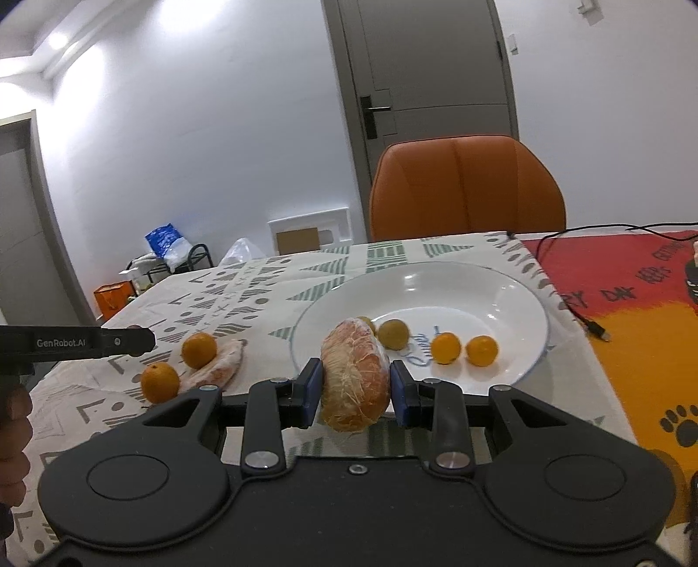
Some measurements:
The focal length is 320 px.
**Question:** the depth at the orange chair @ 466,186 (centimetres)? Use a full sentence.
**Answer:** Measured from the camera, the orange chair @ 466,186 is 73.7cm away.

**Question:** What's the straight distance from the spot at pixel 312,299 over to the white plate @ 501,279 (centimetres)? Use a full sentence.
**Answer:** As the crow flies, the spot at pixel 312,299 to the white plate @ 501,279 is 21.8cm.

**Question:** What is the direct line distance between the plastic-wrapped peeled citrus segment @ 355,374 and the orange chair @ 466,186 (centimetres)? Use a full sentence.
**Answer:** Measured point to point, the plastic-wrapped peeled citrus segment @ 355,374 and the orange chair @ 466,186 are 72.2cm apart.

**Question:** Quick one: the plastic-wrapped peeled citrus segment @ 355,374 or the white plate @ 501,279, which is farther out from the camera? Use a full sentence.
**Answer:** Looking at the white plate @ 501,279 and the plastic-wrapped peeled citrus segment @ 355,374, the one further back is the white plate.

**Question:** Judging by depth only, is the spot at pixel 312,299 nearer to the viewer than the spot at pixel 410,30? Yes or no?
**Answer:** yes

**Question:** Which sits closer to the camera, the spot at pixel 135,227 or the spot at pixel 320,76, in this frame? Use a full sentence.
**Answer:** Looking at the spot at pixel 135,227 and the spot at pixel 320,76, the camera sits closer to the spot at pixel 320,76.

